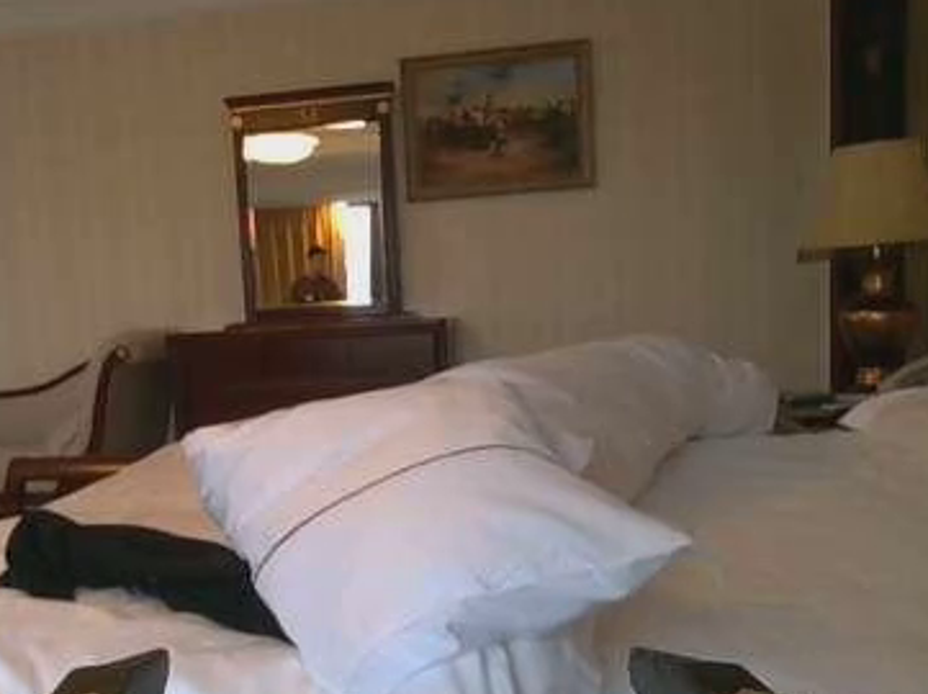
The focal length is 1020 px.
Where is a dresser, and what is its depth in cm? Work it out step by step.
Position in the image: (242, 371)
Edge pixels: (175, 384), (448, 330)
Size in the image = sqrt((448 - 175)^2 + (384 - 330)^2) = 278 px
True size ≈ 109.4 cm
Distance = focal length * true size / size in the image = 1020 * 109.4 / 278 = 401.4 cm
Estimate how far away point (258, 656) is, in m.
0.933
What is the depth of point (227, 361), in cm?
397.8
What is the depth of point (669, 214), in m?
4.004
